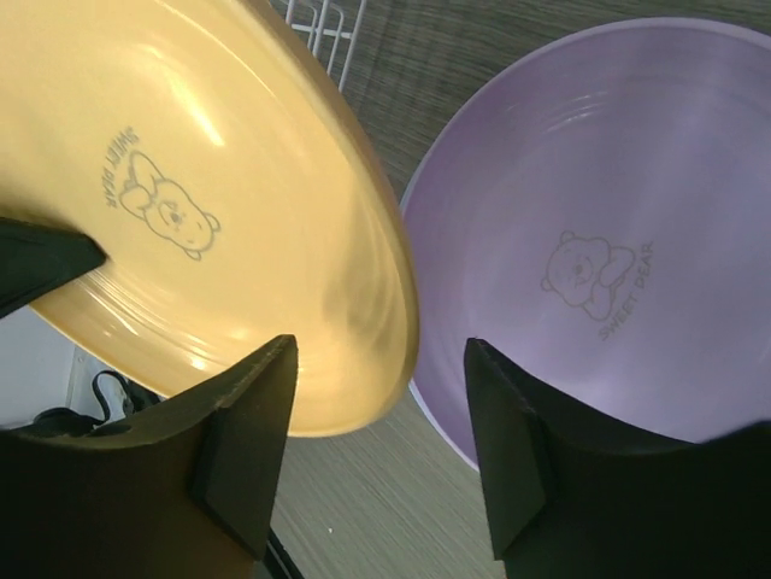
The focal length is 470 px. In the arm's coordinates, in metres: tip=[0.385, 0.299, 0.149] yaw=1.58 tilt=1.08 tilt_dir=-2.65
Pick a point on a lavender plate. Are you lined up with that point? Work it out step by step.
Lavender plate: pixel (587, 208)
Where the gripper would land if lowered vertically: (378, 345)
Offset right in the picture ≈ 0.029 m
Offset up in the picture ≈ 0.058 m
Picture right, in the arm's axes = (cos(yaw), sin(yaw)) = (cos(1.58), sin(1.58)) = (-0.009, 1.000)
Picture up, in the arm's axes = (-sin(yaw), cos(yaw)) = (-1.000, -0.009)
Move = offset right × picture right + offset up × picture up = 0.029 × (-0.009, 1.000) + 0.058 × (-1.000, -0.009) = (-0.058, 0.028) m
Goal = tip + move = (0.385, 0.299) + (-0.058, 0.028) = (0.327, 0.327) m
Distance to move = √((-0.058)² + 0.028²) = 0.064 m
Lined up (within 0.02 m)? 0.064 ≥ 0.02, so no
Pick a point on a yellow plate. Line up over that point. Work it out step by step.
Yellow plate: pixel (177, 132)
Where the gripper would land if lowered vertically: (378, 345)
Offset right in the picture ≈ -0.026 m
Offset up in the picture ≈ 0.060 m
Picture right, in the arm's axes = (cos(yaw), sin(yaw)) = (cos(1.58), sin(1.58)) = (-0.009, 1.000)
Picture up, in the arm's axes = (-sin(yaw), cos(yaw)) = (-1.000, -0.009)
Move = offset right × picture right + offset up × picture up = -0.026 × (-0.009, 1.000) + 0.060 × (-1.000, -0.009) = (-0.060, -0.027) m
Goal = tip + move = (0.385, 0.299) + (-0.060, -0.027) = (0.325, 0.272) m
Distance to move = √((-0.060)² + (-0.027)²) = 0.066 m
Lined up before moving (within 0.02 m)? 0.066 ≥ 0.02, so no
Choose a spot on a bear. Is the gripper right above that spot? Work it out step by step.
Bear: pixel (587, 270)
Where the gripper would land if lowered vertically: (378, 345)
Offset right in the picture ≈ 0.027 m
Offset up in the picture ≈ 0.029 m
Picture right, in the arm's axes = (cos(yaw), sin(yaw)) = (cos(1.58), sin(1.58)) = (-0.009, 1.000)
Picture up, in the arm's axes = (-sin(yaw), cos(yaw)) = (-1.000, -0.009)
Move = offset right × picture right + offset up × picture up = 0.027 × (-0.009, 1.000) + 0.029 × (-1.000, -0.009) = (-0.029, 0.027) m
Goal = tip + move = (0.385, 0.299) + (-0.029, 0.027) = (0.356, 0.326) m
Distance to move = √((-0.029)² + 0.027²) = 0.040 m
Lined up (within 0.02 m)? 0.040 ≥ 0.02, so no
